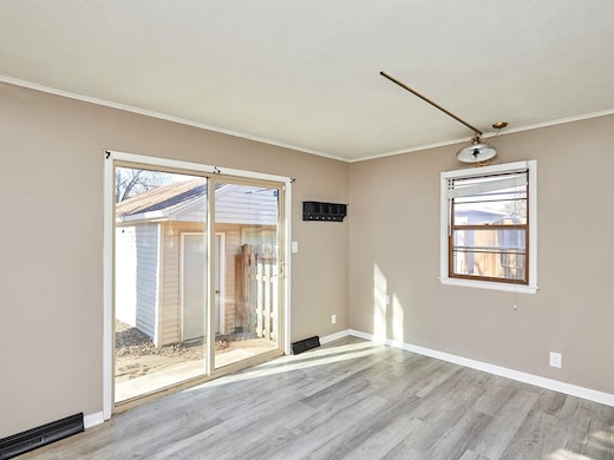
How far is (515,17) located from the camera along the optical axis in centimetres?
168

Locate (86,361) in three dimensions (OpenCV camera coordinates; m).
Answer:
(-1.72, 1.03, 2.78)

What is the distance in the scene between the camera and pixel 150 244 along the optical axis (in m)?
3.22

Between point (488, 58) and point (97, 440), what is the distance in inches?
145

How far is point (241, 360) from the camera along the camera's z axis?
3.86 metres

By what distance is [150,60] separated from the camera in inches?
85.7

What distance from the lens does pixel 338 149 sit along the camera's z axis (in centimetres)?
440

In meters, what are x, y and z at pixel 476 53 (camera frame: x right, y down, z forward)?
(1.00, -1.04, 2.04)

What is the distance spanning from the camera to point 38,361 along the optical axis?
2.56 m

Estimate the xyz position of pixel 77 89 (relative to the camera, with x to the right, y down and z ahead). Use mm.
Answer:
(-1682, -1035, 2606)

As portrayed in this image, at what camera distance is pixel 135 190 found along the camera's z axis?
3.10 metres

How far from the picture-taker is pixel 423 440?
252 centimetres

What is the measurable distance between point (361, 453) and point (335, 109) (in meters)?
2.63

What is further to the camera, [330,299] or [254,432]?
[330,299]

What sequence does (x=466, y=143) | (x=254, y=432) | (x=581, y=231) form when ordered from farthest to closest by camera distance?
(x=466, y=143)
(x=581, y=231)
(x=254, y=432)

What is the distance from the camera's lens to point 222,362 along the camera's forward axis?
3.72m

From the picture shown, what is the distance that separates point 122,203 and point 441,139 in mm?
3321

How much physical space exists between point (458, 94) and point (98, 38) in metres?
2.40

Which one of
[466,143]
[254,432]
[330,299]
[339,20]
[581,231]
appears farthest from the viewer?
[330,299]

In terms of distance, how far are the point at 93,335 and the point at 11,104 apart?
178 cm

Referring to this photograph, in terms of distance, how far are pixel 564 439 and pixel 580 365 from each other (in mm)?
934

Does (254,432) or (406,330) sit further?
(406,330)

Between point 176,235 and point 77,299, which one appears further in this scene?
point 176,235
